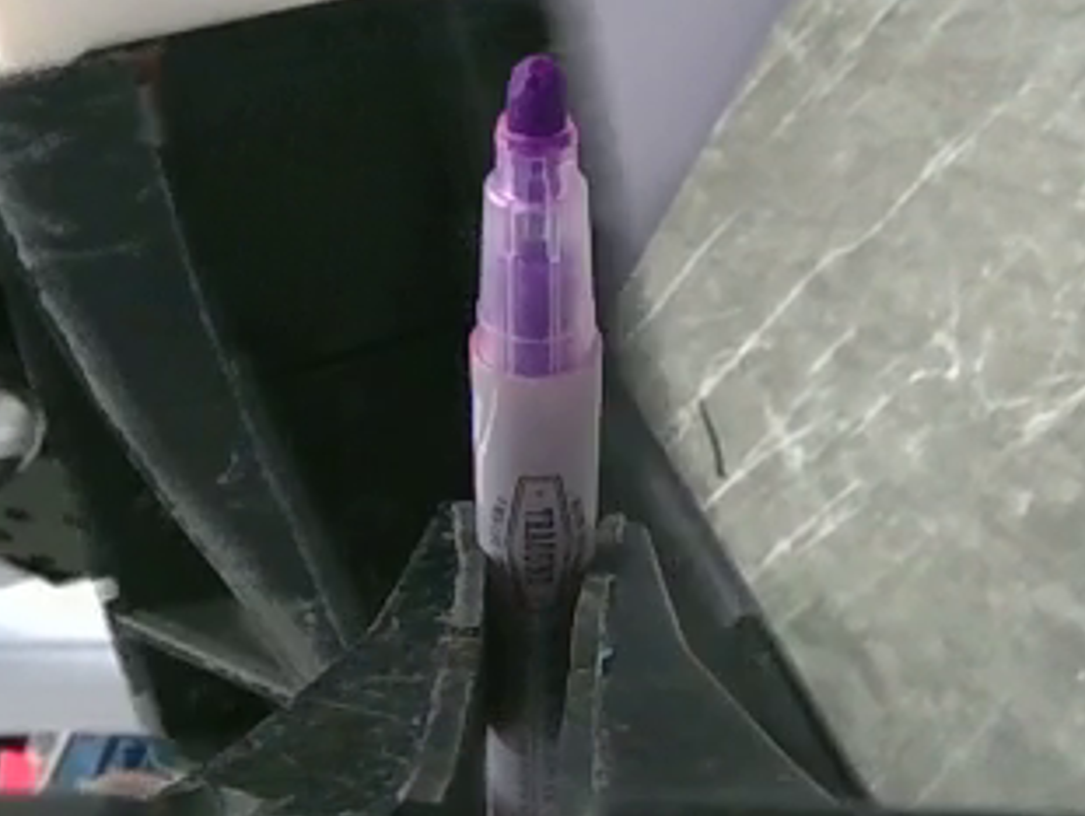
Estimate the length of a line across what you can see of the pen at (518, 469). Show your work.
Real size ≈ 1.1 cm
Edges: (474, 469), (596, 469)
Size in the image = 596 - 474 = 122 px
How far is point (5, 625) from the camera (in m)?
0.450
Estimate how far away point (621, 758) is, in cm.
8.4
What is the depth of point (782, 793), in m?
0.077
